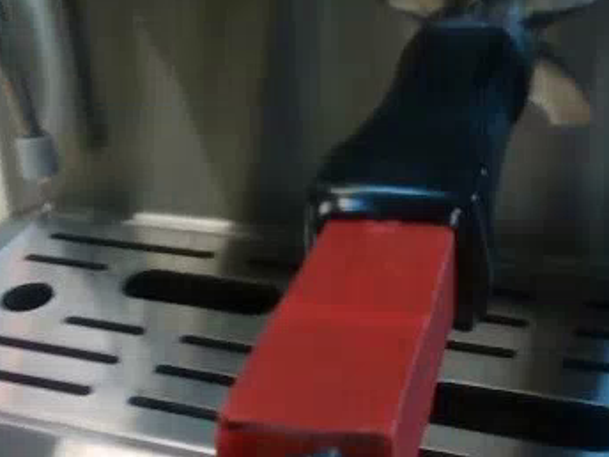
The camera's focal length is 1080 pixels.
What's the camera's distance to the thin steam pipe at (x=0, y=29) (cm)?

36.2 cm.

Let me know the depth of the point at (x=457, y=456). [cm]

26.3 cm.

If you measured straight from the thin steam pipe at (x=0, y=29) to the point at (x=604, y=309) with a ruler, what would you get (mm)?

213 mm.

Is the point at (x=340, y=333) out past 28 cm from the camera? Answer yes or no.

No.

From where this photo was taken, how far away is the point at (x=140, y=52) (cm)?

35.7 cm.

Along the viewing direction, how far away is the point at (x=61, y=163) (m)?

0.389 m.

